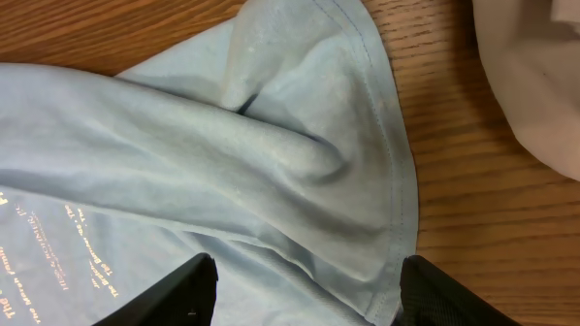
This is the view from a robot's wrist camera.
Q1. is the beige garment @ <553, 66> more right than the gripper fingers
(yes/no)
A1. yes

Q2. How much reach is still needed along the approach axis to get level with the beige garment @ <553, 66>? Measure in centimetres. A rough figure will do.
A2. I'd say 4 cm.

